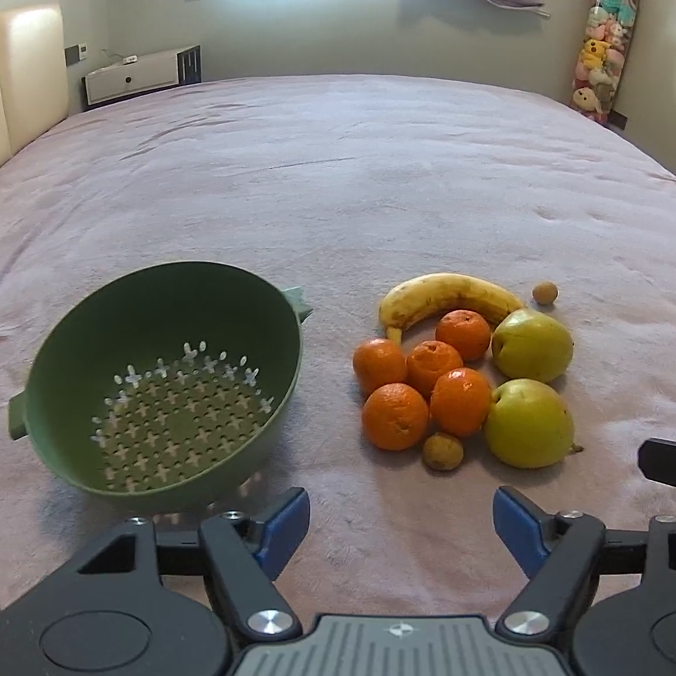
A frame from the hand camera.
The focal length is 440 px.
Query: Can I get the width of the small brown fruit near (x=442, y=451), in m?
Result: 0.028 metres
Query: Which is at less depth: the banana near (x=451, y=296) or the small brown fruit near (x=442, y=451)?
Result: The small brown fruit
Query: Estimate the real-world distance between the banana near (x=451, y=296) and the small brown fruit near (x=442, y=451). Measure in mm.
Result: 158 millimetres
